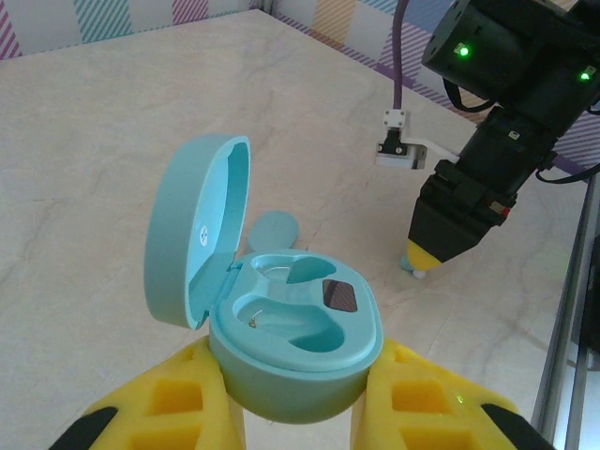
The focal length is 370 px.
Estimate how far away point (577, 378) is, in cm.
33.1
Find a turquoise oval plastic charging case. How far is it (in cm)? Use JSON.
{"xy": [296, 332], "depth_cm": 8.5}
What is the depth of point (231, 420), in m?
0.06
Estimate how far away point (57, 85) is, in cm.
46.2
